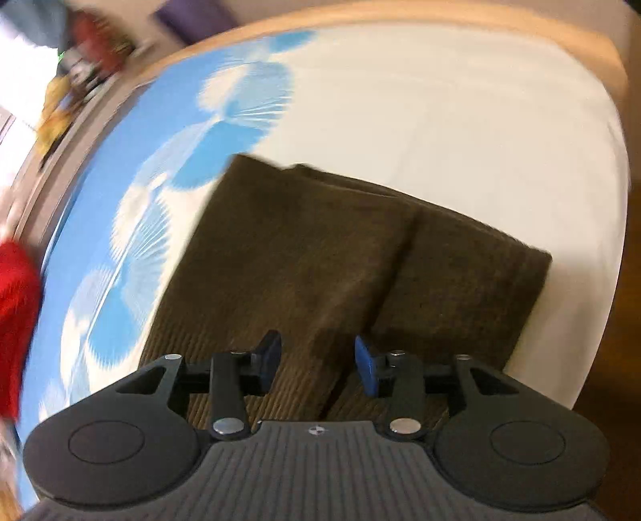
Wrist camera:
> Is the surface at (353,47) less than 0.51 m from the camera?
yes
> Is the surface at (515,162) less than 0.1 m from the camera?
no
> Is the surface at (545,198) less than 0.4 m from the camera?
yes
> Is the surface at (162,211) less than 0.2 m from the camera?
no
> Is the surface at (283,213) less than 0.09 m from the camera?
no
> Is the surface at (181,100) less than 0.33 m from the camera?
no
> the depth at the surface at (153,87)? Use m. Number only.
0.732
